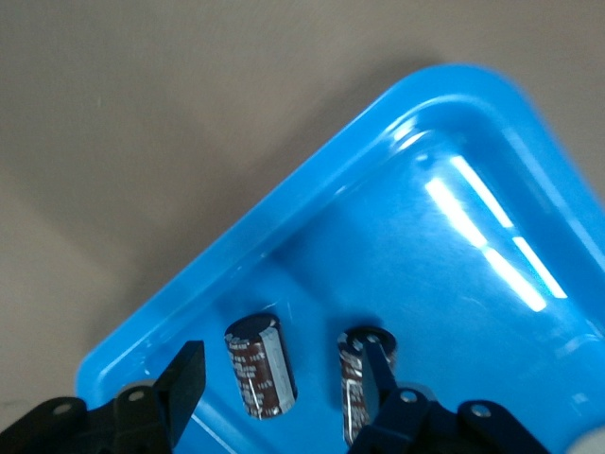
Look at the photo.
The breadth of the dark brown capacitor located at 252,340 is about 2.8 cm.
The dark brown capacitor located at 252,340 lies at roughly 18.5 cm from the camera.
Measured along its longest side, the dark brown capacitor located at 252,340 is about 5.4 cm.
